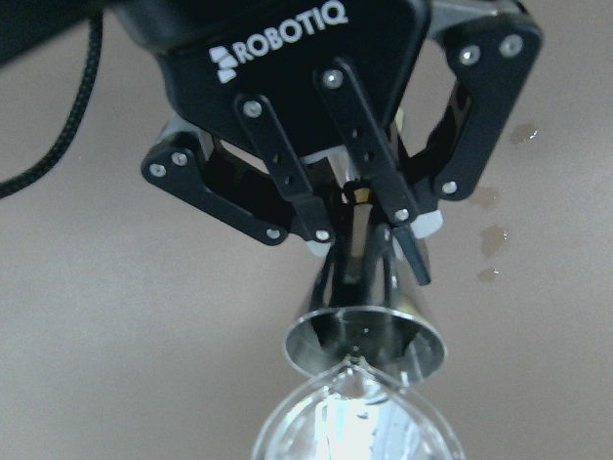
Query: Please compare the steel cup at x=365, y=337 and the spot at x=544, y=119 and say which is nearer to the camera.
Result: steel cup at x=365, y=337
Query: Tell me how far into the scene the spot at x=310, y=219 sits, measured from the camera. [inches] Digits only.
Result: 6.5
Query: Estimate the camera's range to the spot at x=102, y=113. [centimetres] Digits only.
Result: 37.0
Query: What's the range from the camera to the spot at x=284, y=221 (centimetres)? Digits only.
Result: 17.3
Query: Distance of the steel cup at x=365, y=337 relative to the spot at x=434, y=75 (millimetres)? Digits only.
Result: 240
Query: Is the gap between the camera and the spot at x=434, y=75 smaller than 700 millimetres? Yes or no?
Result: Yes.
